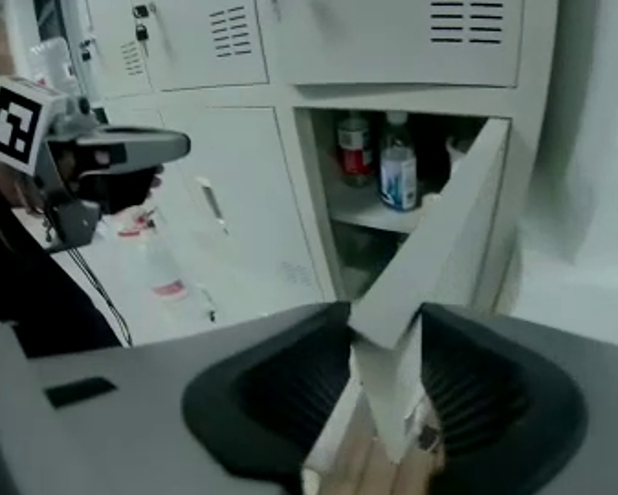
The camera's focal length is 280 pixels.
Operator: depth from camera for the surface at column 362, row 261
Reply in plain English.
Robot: I'd estimate 64.2 centimeters.
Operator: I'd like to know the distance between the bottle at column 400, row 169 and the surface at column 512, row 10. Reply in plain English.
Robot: About 28.0 centimeters apart.
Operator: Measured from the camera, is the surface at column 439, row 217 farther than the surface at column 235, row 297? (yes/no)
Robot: No.
